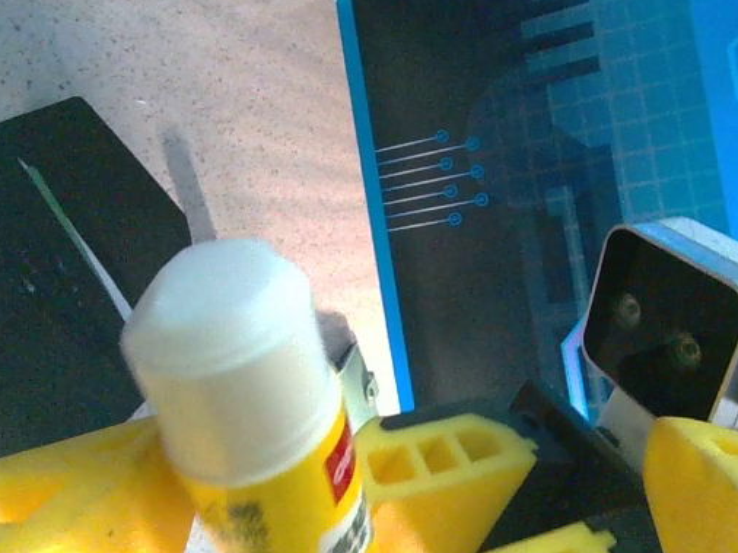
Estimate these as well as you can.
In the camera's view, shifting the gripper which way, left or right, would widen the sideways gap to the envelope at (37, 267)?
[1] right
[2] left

1

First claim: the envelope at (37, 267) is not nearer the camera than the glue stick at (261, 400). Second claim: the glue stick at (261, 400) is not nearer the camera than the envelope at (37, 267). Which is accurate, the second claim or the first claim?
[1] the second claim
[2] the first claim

2

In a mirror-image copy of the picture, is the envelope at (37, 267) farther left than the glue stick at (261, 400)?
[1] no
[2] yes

1

